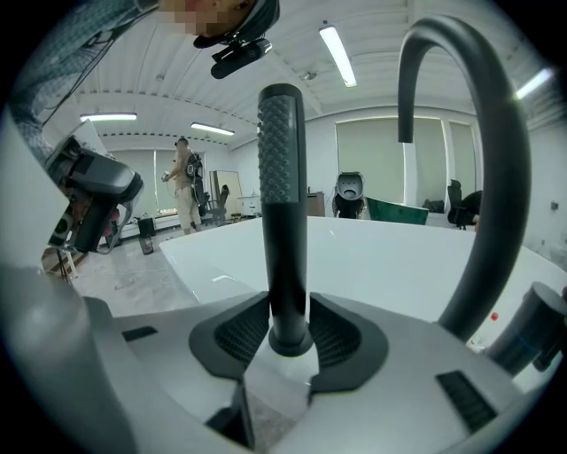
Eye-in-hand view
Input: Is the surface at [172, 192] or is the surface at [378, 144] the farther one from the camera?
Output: surface at [172, 192]
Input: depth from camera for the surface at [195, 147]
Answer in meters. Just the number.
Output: 3.9
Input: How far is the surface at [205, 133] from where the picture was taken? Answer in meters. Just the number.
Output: 3.6
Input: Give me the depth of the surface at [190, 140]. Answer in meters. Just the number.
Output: 3.7
